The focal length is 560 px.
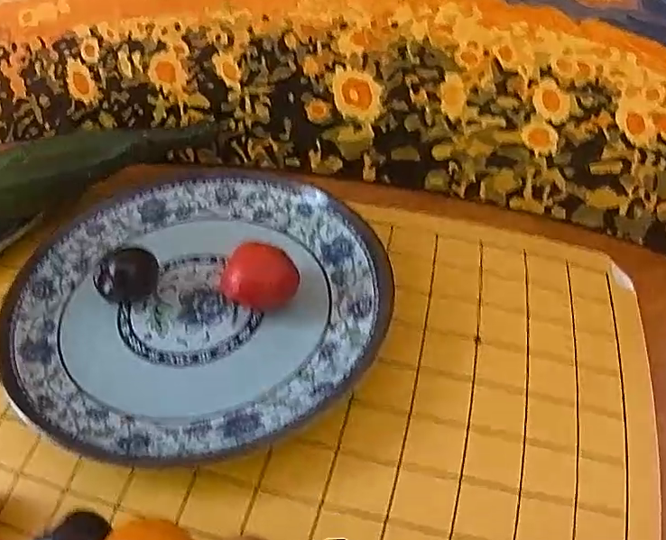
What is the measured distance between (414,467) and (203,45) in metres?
0.244

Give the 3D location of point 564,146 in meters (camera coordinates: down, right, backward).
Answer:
(-0.072, 0.127, -0.281)

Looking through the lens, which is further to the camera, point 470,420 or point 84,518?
point 470,420

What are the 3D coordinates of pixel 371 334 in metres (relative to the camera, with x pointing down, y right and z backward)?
(0.024, 0.015, -0.213)

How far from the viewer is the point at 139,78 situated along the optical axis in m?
0.312

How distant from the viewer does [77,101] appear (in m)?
0.328

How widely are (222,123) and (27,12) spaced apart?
14.8 cm

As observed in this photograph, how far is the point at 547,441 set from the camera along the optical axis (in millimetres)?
200

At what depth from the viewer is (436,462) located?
19.2cm

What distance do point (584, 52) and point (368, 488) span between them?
0.232 metres

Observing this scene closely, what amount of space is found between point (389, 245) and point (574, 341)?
0.330ft

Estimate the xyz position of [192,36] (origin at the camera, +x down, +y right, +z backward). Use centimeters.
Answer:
(-13.6, -7.0, -29.0)

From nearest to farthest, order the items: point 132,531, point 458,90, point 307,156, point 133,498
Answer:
1. point 132,531
2. point 133,498
3. point 458,90
4. point 307,156

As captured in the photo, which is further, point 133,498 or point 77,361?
point 77,361

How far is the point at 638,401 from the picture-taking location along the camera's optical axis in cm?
21.4

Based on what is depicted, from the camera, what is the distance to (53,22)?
0.293 m

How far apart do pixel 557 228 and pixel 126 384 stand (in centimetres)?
24.4

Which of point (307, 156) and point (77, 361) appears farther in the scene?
point (307, 156)

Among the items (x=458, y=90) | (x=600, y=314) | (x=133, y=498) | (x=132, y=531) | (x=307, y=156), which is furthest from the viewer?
(x=307, y=156)

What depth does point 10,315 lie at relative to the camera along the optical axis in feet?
0.724

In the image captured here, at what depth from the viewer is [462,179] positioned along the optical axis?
0.311 metres

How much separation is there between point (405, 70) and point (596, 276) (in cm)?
14.1

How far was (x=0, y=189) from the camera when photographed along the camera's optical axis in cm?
25.4
